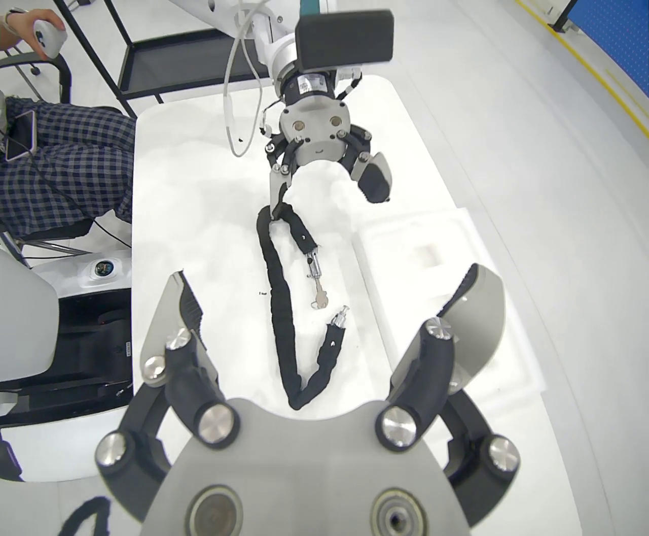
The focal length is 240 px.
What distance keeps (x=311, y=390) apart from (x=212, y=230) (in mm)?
303

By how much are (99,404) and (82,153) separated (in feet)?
2.049

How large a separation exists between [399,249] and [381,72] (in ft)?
5.649

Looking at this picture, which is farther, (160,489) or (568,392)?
(568,392)

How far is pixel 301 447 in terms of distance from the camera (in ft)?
0.178

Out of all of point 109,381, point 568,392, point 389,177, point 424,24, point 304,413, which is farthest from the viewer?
point 424,24

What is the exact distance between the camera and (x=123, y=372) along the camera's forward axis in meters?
0.621

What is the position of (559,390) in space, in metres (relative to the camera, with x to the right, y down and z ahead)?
(0.997, 0.544, 0.910)

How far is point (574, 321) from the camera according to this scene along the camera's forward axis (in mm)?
1015

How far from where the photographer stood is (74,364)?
584mm

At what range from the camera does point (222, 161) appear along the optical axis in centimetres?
47.2

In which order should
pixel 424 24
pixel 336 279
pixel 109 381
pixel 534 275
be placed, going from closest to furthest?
pixel 336 279 < pixel 109 381 < pixel 534 275 < pixel 424 24

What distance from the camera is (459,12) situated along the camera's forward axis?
1.973 meters

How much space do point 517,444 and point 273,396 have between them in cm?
37.4

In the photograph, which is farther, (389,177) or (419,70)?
(419,70)

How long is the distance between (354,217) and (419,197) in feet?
0.445

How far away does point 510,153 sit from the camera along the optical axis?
1.362 meters

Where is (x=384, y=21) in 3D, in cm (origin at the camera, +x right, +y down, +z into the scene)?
(4.4, -15.9, 15.2)

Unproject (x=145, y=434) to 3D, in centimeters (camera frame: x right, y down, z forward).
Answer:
(-5.2, 5.2, 6.8)

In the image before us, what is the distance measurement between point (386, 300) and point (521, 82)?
7.663ft

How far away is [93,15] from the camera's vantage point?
177.4cm

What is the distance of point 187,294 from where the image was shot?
10.4 centimetres

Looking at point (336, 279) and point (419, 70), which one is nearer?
point (336, 279)
